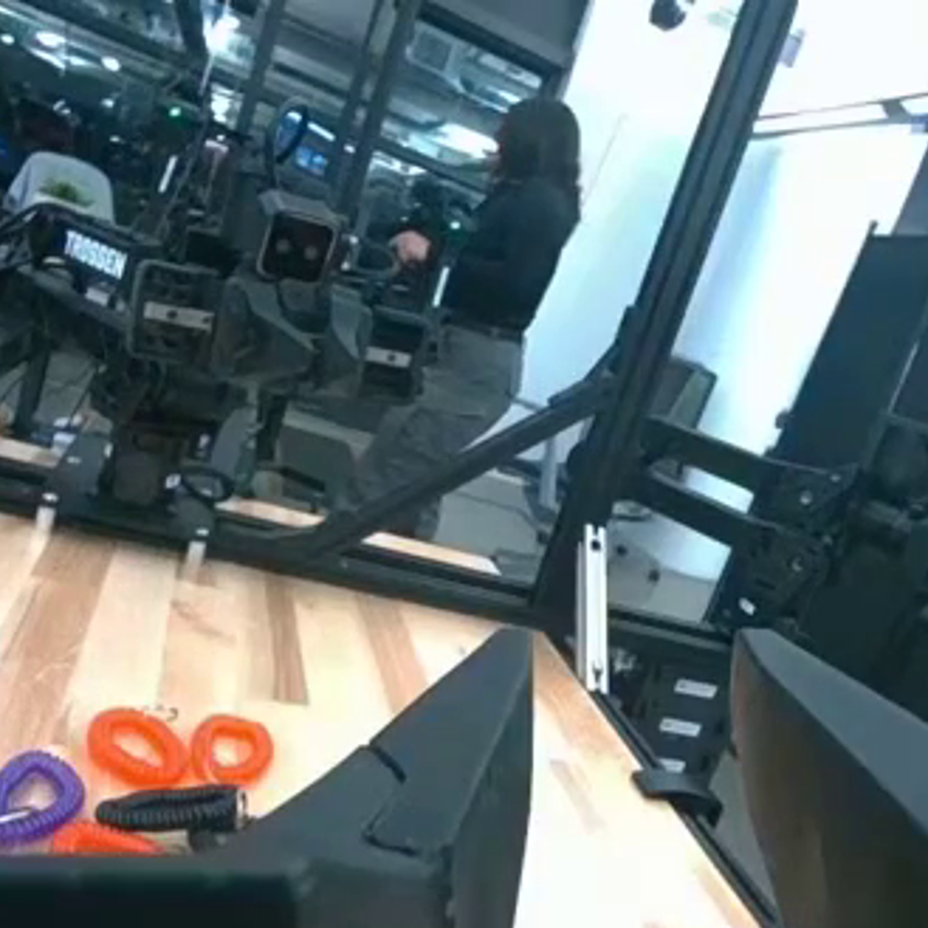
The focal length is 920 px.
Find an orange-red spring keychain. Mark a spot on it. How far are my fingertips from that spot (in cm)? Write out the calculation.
Where the fingertips would meet: pixel (640, 676), depth ≈ 11.0 cm
Orange-red spring keychain: pixel (145, 774), depth ≈ 43.4 cm
Ahead = object depth - fingertip depth = 43.4 - 11.0 = 32.4 cm
Right of the fingertips ≈ -20.6 cm
Down from the fingertips ≈ 10.4 cm
Total distance = √(ahead² + right² + down²) = √(32.4² + (-20.6)² + 10.4²) = 39.8 cm
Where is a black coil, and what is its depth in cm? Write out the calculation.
Location: (201, 808)
Edges: (97, 808), (241, 808)
Size in the image = 241 - 97 = 144 px
Real size ≈ 6.1 cm
Distance from the camera = focal length × real size / size in the image = 920 × 6.1 / 144 = 39.0 cm
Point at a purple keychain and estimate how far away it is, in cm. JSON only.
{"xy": [7, 827], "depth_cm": 37.3}
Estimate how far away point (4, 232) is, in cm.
75.0
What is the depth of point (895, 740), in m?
0.076
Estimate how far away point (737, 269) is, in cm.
409.7
